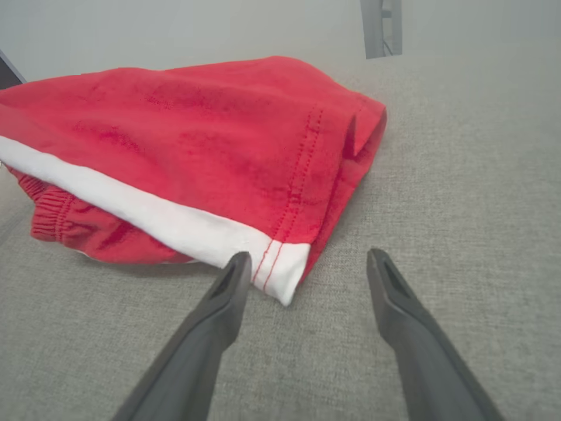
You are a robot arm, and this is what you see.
Which sits in front relative to the camera, the surface at (407, 75) or the surface at (222, 330)?
[A] the surface at (407, 75)
[B] the surface at (222, 330)
Answer: [B] the surface at (222, 330)
Which sits in front relative to the camera, the surface at (380, 287) or the surface at (61, 376)?
[A] the surface at (61, 376)
[B] the surface at (380, 287)
Answer: [B] the surface at (380, 287)
Which sits in front relative to the camera, the surface at (384, 238) or the surface at (339, 359)?
[A] the surface at (339, 359)
[B] the surface at (384, 238)
Answer: [A] the surface at (339, 359)
Depth estimate for the surface at (349, 207), please.
[A] 23.5 cm
[B] 14.1 cm
Answer: [B] 14.1 cm
I need the actual distance from the surface at (339, 359) to the surface at (61, 376), not the on-screen one.
[A] 7.6 cm
[B] 12.6 cm
Answer: [B] 12.6 cm
